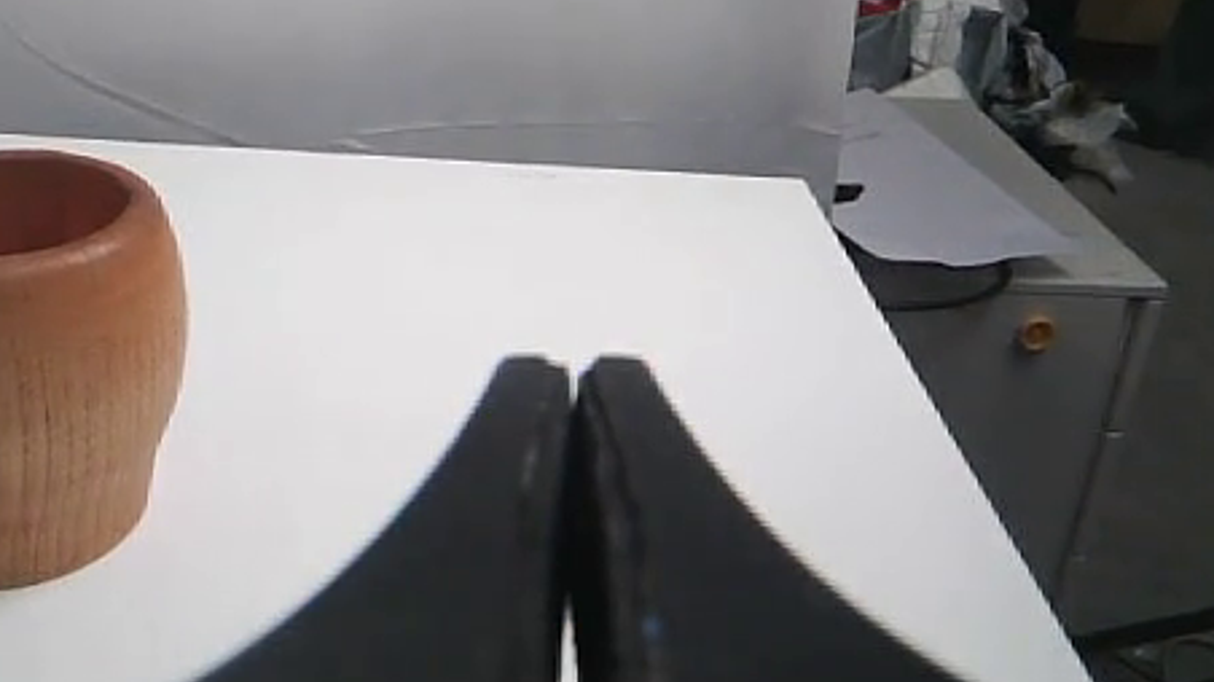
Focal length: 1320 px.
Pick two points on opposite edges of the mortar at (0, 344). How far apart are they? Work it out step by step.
Physical size ≈ 13.8 cm
Opposite edges: (0, 151), (0, 589)
Size in pixels = 589 − 151 = 438 px
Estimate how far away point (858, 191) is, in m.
1.006
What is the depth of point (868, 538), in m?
0.461
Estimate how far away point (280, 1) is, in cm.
77.5
